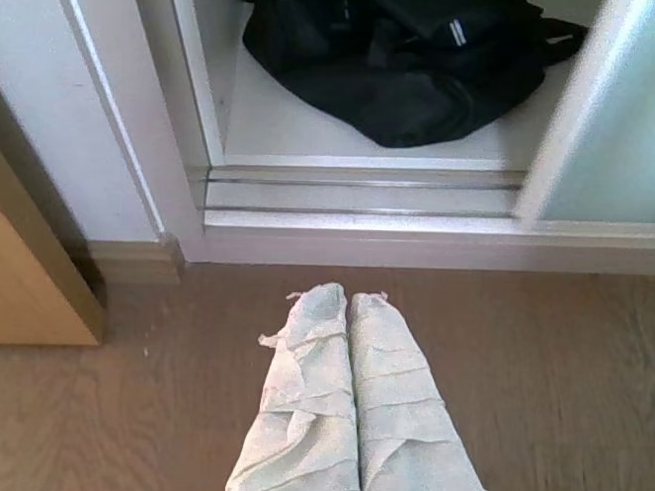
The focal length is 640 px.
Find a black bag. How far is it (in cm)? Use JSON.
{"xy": [411, 51], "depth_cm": 75.3}
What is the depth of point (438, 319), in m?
0.784
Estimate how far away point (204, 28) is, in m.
0.663
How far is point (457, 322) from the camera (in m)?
0.782
